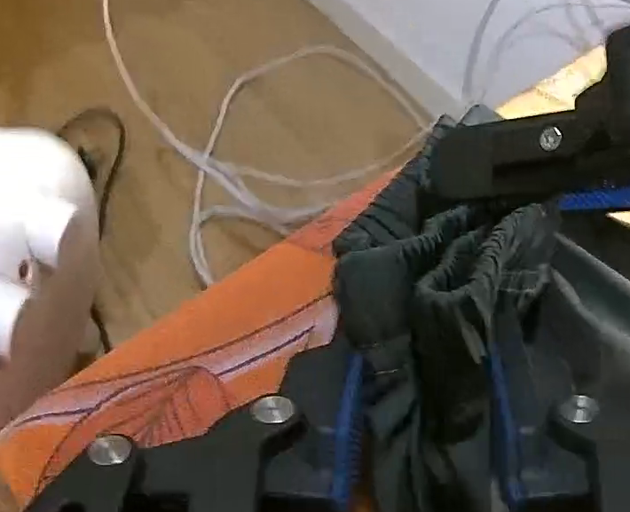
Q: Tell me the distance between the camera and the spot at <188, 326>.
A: 12.7 centimetres
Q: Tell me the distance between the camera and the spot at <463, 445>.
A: 10.8 centimetres
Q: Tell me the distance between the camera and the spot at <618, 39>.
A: 5.9 centimetres
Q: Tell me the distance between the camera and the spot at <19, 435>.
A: 10.2 centimetres
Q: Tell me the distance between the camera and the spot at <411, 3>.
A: 68.7 centimetres
